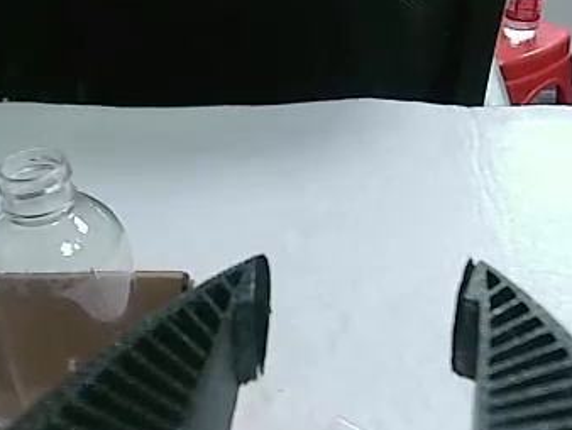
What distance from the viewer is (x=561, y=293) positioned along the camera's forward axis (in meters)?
0.343

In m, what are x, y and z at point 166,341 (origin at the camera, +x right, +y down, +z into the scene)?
(-0.017, 0.018, 0.115)

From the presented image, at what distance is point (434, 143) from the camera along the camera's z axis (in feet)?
1.480

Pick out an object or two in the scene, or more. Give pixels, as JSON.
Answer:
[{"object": "box", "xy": [156, 295]}]

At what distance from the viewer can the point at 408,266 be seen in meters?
0.362

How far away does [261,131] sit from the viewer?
46.9 centimetres

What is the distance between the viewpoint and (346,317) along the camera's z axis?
33.7 centimetres

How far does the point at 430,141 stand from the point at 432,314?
5.80 inches

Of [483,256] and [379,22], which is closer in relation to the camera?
[483,256]

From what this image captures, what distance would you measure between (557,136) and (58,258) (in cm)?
32.7

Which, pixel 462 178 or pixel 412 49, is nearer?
pixel 462 178

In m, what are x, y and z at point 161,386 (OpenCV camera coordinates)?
(-0.016, 0.023, 0.104)

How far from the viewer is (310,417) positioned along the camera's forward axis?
294mm

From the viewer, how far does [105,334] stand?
25.3 centimetres

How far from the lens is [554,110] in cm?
47.6

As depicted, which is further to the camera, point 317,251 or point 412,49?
point 412,49

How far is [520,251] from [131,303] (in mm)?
199

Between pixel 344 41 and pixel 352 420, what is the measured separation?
402 millimetres
